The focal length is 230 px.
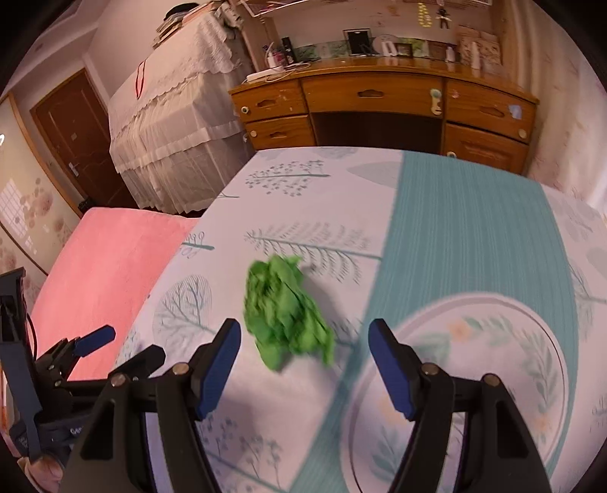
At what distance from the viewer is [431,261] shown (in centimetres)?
18.1

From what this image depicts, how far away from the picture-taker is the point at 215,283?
227mm

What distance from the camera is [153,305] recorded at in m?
0.234

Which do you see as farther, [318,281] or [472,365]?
[318,281]

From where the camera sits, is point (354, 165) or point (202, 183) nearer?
point (354, 165)

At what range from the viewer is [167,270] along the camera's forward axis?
0.859 ft

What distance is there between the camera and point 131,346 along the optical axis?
0.206 m

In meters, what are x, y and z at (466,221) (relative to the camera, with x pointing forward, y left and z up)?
(0.194, -0.166, 0.041)

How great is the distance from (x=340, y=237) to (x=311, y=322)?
0.101 m

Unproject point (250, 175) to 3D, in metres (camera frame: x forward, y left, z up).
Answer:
(0.337, 0.084, 0.133)

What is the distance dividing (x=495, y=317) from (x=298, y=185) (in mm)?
263

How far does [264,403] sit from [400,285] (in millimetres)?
141

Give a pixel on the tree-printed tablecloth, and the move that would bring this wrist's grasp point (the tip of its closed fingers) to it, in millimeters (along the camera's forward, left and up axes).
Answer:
(304, 197), offset (140, 2, 112)

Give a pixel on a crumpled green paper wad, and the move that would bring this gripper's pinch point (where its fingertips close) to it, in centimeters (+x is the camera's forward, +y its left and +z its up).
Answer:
(286, 315), offset (1.6, 1.2, 0.2)

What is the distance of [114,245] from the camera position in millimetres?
623

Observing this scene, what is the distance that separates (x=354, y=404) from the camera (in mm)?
135

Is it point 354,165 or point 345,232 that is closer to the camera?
point 345,232

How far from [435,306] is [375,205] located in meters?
0.125

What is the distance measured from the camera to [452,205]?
0.688 feet
